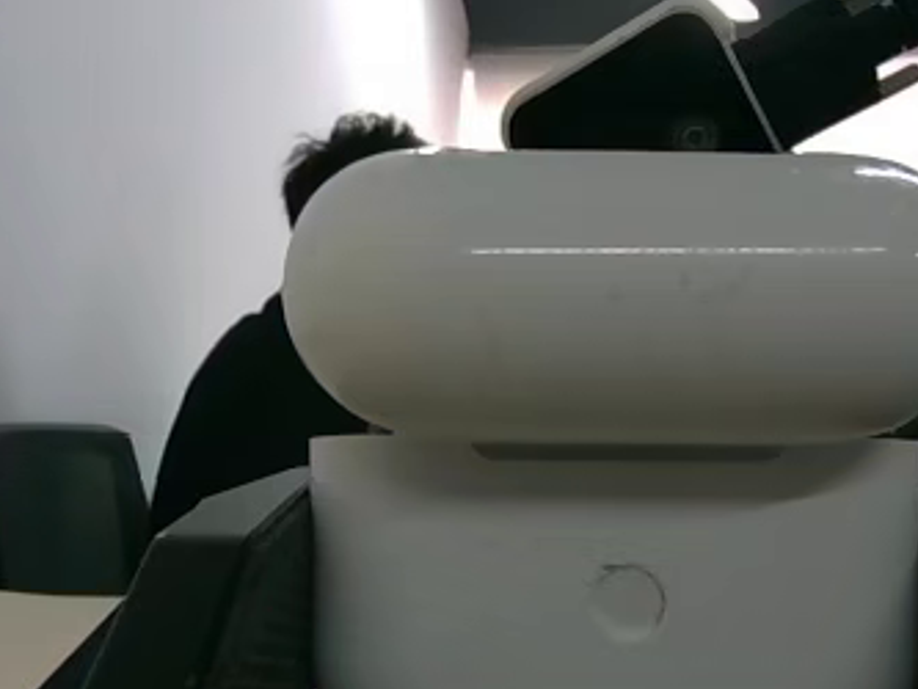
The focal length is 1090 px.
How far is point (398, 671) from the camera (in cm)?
8.6
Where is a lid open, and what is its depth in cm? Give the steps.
Position in the image: (621, 293)
Opposite edges: (635, 152), (635, 445)
Span in the image = 445 - 152 = 293 px
Physical span ≈ 2.1 cm
Depth = focal length · physical span / span in the image = 1090 · 2.1 / 293 = 7.8 cm
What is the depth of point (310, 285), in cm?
7.8
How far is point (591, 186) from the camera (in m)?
0.078
